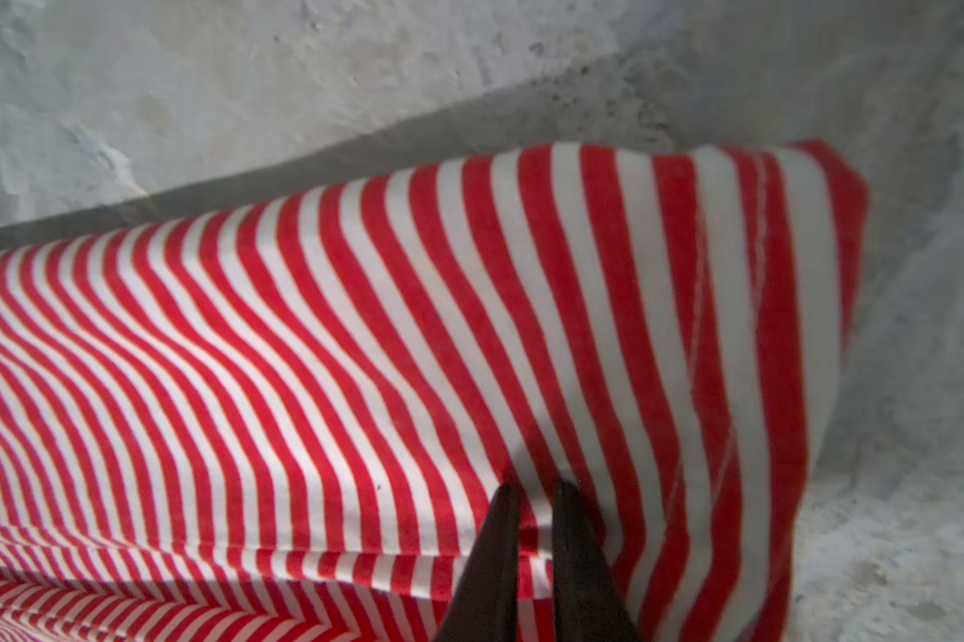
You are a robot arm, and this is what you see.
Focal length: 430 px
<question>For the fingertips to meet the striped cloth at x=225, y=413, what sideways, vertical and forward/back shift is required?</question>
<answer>left by 7.5 cm; up by 0.8 cm; forward by 1.8 cm</answer>
